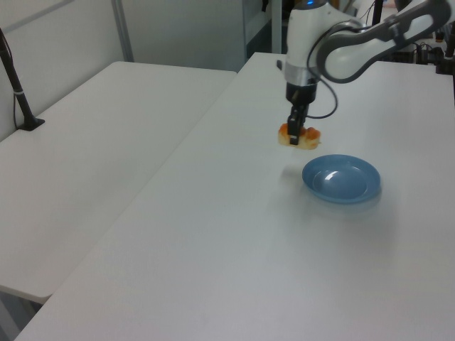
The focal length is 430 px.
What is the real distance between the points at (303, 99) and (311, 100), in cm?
2.1
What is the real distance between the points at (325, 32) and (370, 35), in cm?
13.3
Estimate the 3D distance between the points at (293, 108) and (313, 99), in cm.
5.3
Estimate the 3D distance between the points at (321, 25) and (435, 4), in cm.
22.6
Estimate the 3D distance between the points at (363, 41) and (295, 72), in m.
0.191
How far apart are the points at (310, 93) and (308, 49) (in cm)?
11.8
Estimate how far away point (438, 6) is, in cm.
78.8
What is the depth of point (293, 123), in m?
1.055
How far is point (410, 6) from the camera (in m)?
0.811
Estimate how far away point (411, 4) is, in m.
0.811
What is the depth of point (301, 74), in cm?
99.5
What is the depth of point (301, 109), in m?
1.066
